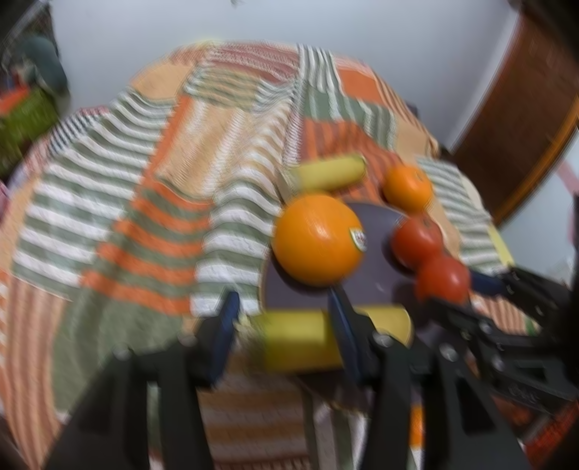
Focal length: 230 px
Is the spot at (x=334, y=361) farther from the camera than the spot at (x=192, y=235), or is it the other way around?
spot at (x=192, y=235)
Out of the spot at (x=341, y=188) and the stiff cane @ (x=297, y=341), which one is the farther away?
spot at (x=341, y=188)
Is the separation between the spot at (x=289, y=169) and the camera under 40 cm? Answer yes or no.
yes
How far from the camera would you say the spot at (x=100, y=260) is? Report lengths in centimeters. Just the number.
12.4
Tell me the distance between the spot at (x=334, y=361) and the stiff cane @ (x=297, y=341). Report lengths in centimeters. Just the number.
2.6
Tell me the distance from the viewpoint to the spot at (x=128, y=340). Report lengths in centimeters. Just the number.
11.3
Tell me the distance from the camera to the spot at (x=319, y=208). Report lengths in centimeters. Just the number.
14.4
